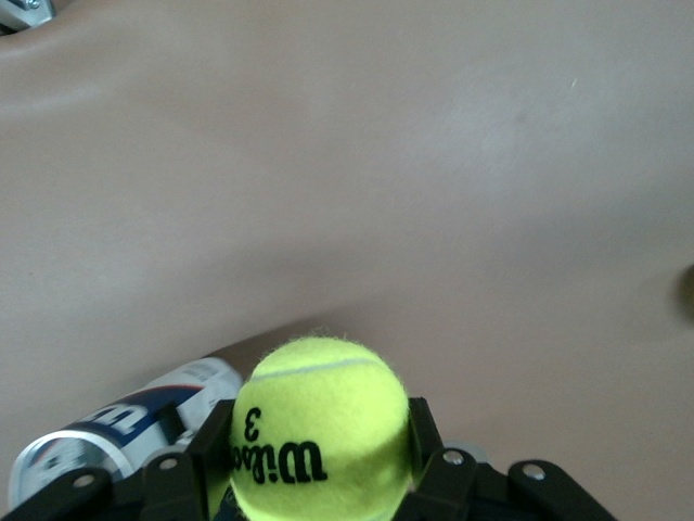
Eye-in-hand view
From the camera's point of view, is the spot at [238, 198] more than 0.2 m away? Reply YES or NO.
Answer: YES
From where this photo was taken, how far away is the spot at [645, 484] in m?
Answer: 0.452
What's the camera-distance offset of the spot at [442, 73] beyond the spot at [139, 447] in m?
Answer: 0.144
